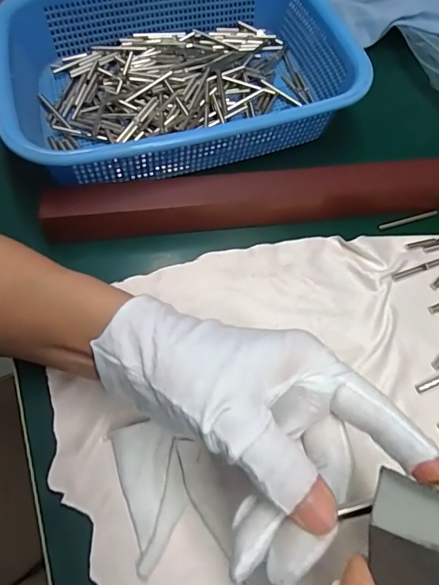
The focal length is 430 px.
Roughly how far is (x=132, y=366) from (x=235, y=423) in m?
0.057

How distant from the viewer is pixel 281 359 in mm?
201

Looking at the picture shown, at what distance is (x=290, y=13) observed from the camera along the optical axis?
0.374m

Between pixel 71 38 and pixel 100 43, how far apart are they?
0.090 feet

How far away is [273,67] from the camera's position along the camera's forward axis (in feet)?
1.279

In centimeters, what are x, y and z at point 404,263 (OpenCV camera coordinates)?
(14.0, -2.6, 33.0)

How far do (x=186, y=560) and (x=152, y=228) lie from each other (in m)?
0.192

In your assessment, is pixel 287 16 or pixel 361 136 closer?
pixel 287 16

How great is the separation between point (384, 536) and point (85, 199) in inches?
9.41

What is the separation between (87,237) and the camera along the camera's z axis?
12.55 inches

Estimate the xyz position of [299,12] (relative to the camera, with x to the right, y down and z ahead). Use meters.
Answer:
(0.078, -0.273, 0.366)

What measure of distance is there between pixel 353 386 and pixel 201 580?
0.456ft

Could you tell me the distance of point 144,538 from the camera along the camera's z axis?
0.268 meters

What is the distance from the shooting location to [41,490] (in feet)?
0.900

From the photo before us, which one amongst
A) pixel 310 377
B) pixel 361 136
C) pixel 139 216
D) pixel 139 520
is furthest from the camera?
pixel 361 136

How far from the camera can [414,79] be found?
42.0 centimetres

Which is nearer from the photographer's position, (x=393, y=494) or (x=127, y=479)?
(x=393, y=494)

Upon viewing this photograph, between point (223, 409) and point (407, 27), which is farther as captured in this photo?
point (407, 27)

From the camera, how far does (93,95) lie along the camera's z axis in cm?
36.1

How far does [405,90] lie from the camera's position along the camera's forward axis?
0.433 meters

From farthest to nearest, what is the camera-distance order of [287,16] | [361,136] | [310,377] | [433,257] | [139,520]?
[361,136], [287,16], [433,257], [139,520], [310,377]

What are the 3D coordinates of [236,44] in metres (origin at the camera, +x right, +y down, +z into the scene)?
(0.018, -0.257, 0.399)
